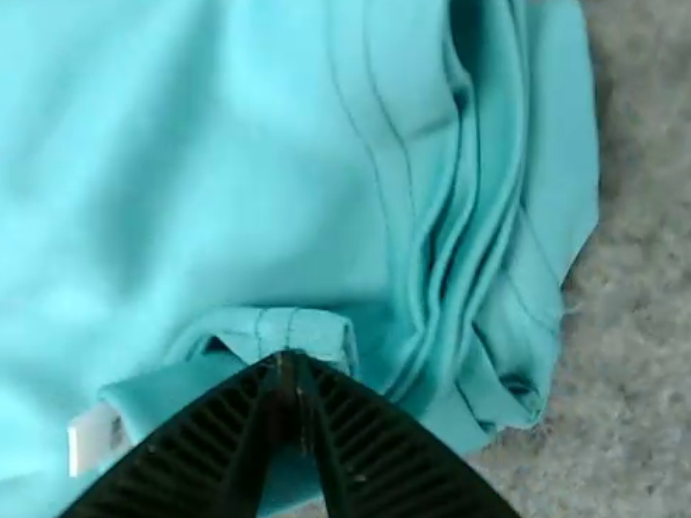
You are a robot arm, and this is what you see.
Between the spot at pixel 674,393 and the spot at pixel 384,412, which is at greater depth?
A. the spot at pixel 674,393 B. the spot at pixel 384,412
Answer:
A. the spot at pixel 674,393
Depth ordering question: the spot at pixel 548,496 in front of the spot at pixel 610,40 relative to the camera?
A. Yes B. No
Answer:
B. No
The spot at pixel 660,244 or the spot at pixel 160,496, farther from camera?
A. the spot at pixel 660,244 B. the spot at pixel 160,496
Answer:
A. the spot at pixel 660,244
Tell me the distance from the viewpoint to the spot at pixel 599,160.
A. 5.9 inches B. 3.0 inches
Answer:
A. 5.9 inches
